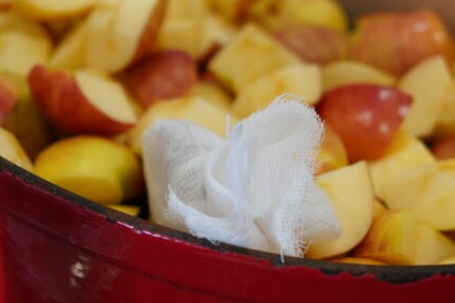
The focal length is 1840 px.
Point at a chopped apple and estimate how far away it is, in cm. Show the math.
Pixel: (81, 101)
Edges: (28, 80), (136, 120)
Size in pixels = √((136 − 28)² + (120 − 80)²) = 115 px
Actual size ≈ 4.8 cm
Distance from the camera = focal length × actual size ÷ size in pixels = 1840 × 4.8 ÷ 115 = 76.8 cm
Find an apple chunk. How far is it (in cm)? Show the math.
Pixel: (92, 168)
Edges: (38, 156), (141, 180)
Size in pixels = √((141 − 38)² + (180 − 156)²) = 106 px
Actual size ≈ 4.2 cm
Distance from the camera = focal length × actual size ÷ size in pixels = 1840 × 4.2 ÷ 106 = 72.9 cm
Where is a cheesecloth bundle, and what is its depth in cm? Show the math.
Pixel: (241, 180)
Edges: (145, 168), (322, 191)
Size in pixels = √((322 − 145)² + (191 − 168)²) = 178 px
Actual size ≈ 6.5 cm
Distance from the camera = focal length × actual size ÷ size in pixels = 1840 × 6.5 ÷ 178 = 67.2 cm
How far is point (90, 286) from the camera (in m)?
0.679
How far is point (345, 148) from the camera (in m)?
0.760
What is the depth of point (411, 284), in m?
0.637
